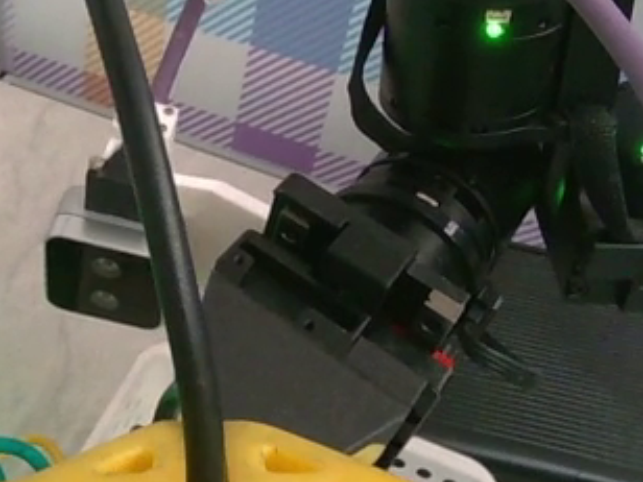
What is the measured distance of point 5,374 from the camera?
539mm

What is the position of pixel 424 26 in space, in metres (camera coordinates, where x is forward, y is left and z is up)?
(0.242, -0.030, 0.063)

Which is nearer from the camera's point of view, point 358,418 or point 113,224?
point 358,418

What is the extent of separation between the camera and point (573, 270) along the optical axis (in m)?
0.286

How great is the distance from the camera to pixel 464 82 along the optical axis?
0.247 meters

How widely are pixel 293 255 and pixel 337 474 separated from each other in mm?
148

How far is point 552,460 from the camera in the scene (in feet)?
1.678

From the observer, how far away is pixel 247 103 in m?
0.814

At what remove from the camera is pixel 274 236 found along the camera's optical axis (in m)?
0.230

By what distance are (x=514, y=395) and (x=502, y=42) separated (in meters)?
0.346

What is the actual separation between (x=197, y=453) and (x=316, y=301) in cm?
14.8

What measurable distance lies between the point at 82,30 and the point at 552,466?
59.3 cm

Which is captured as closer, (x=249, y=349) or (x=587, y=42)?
(x=249, y=349)

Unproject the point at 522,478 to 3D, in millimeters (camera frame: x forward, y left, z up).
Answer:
(507, -113, -136)

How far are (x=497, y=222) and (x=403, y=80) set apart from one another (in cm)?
5.6

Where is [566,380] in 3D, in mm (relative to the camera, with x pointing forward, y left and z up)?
(558, -153, -87)

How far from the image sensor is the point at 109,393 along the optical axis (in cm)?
54.9

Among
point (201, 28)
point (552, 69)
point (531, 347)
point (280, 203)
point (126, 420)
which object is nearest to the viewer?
point (280, 203)

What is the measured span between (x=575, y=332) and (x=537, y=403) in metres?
0.076

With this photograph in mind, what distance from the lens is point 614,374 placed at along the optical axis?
22.54 inches

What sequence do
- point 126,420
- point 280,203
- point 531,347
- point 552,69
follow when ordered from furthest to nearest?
1. point 531,347
2. point 126,420
3. point 552,69
4. point 280,203

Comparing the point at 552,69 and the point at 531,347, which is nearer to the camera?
the point at 552,69

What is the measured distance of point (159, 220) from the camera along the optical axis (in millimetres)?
74
